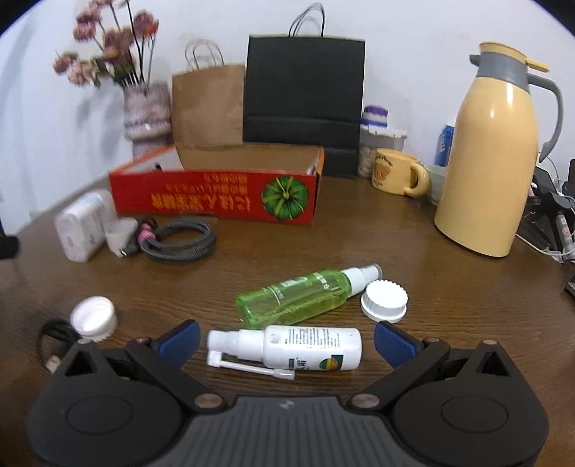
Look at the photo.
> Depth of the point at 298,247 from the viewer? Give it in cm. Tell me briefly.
30.2 cm or so.
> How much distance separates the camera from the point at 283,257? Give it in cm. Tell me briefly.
28.3 cm, roughly.
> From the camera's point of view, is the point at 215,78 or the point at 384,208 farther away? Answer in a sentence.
The point at 215,78, it's more distant.
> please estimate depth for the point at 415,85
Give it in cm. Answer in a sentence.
I'd estimate 52.3 cm.
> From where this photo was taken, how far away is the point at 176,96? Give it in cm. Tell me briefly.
55.7 cm.
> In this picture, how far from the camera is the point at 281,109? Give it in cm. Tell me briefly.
Around 50.8 cm.
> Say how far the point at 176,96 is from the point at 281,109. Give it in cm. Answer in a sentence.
It's about 29.8 cm.
